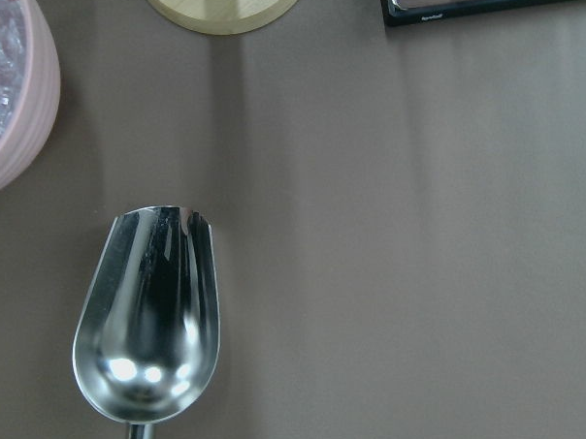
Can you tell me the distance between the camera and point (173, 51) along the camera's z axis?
0.344 m

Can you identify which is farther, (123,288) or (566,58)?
(566,58)

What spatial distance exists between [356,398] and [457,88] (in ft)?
0.804

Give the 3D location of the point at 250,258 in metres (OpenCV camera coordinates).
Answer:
(-0.032, 0.029, 0.337)

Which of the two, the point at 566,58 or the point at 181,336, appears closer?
the point at 181,336

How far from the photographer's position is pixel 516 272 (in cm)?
33.2

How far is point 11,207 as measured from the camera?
13.50 inches

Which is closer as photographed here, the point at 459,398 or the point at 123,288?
the point at 123,288

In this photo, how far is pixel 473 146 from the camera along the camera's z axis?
336mm

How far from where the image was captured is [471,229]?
0.334m

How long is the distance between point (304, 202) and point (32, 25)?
0.659ft

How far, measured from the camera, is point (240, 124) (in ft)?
1.118

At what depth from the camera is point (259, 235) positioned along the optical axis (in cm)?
33.8

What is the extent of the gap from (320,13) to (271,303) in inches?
8.85

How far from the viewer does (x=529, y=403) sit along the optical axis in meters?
0.329

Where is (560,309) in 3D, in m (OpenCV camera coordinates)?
(0.199, 0.067, 0.331)

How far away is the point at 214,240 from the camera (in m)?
0.339

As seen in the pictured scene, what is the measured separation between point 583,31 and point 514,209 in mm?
148

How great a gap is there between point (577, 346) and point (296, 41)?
31.2cm

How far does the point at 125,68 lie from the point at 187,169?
0.091m

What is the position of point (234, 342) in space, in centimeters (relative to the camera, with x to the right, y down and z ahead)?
(-4.4, 9.2, 33.6)
